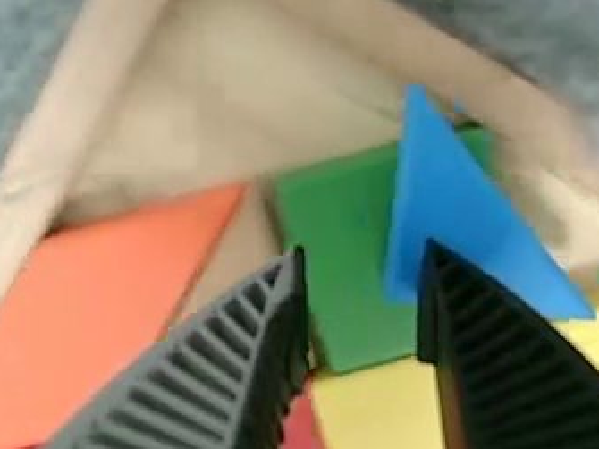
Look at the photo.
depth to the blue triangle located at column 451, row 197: 13 cm
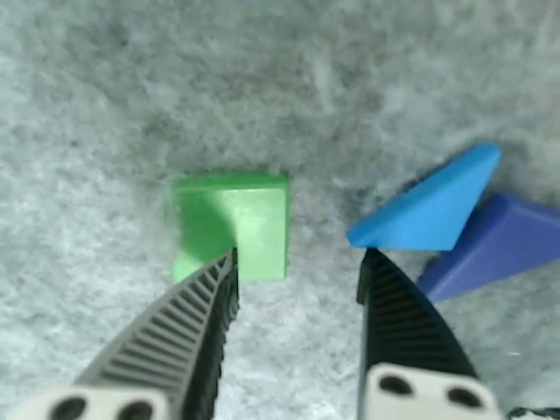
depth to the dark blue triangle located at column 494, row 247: 12 cm
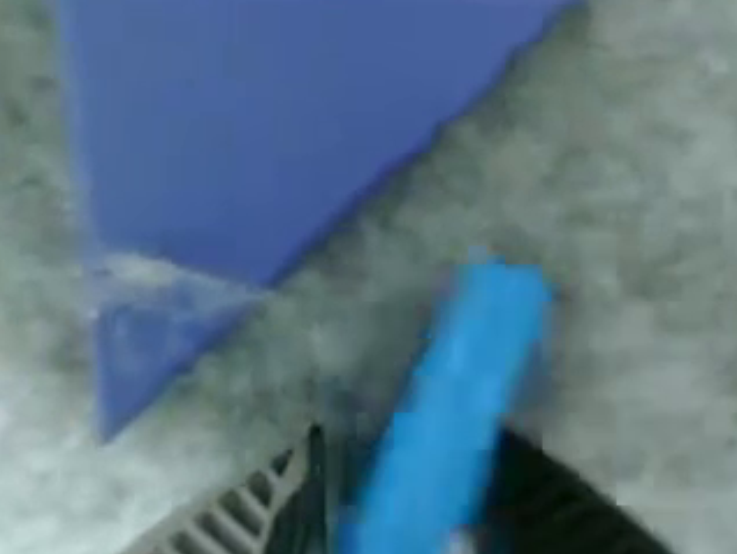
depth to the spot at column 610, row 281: 11 cm
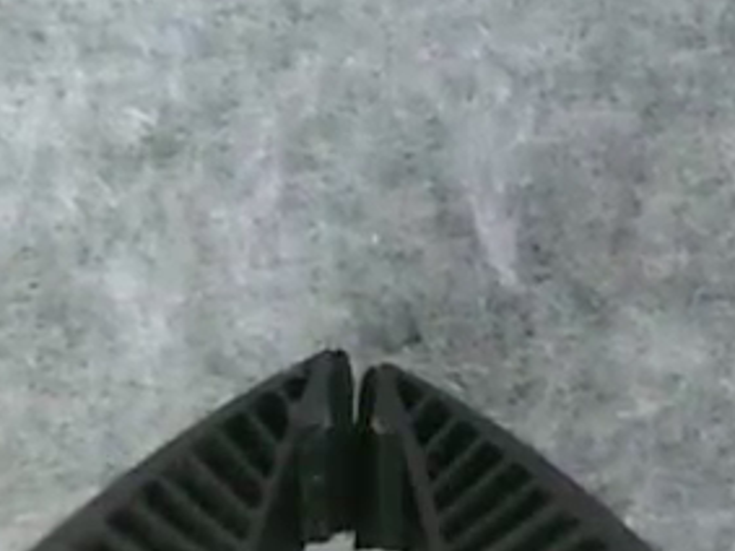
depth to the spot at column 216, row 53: 15 cm
